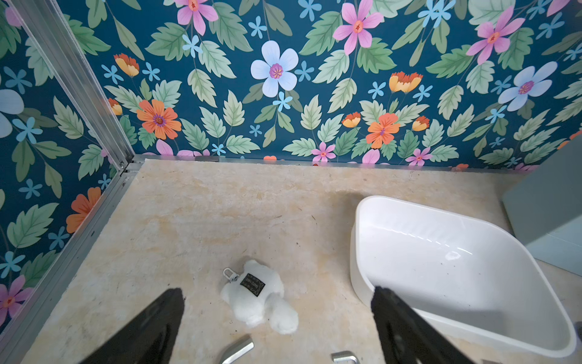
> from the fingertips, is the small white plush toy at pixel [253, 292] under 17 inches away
yes
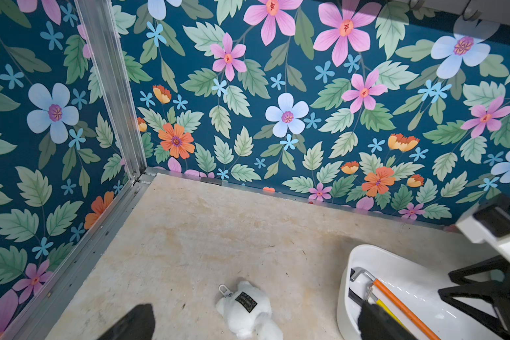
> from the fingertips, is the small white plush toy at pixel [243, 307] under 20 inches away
yes
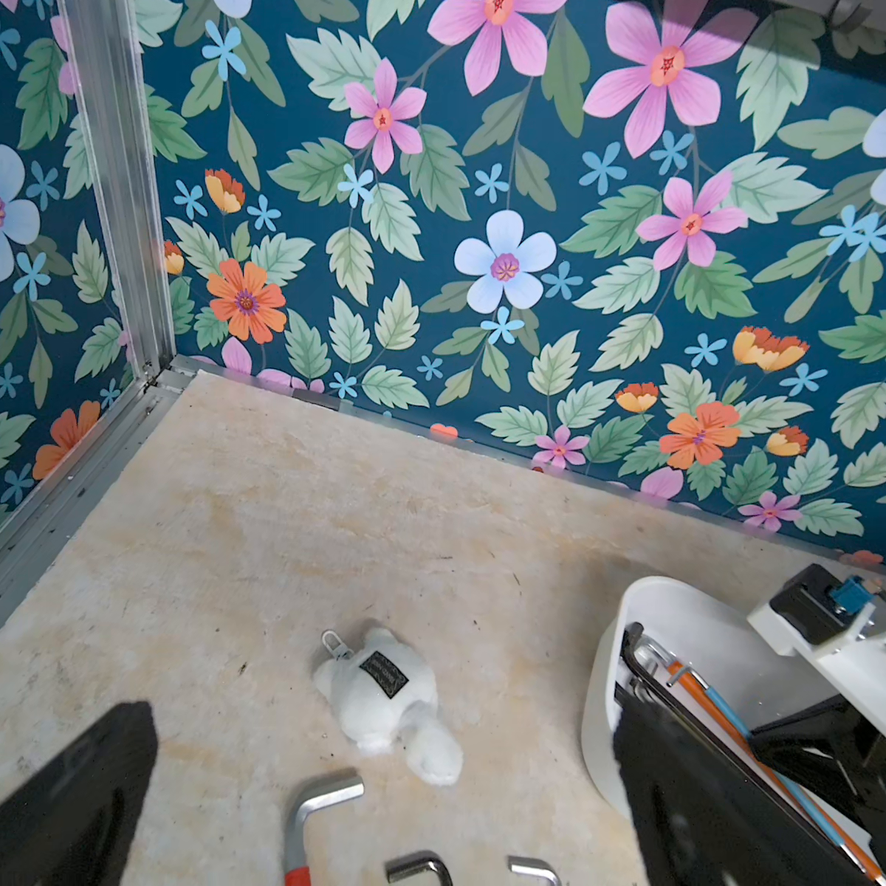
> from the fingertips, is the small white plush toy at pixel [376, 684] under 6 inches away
no
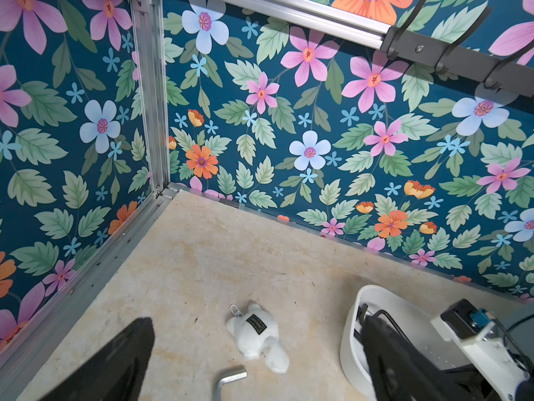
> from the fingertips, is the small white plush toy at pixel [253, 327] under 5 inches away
no
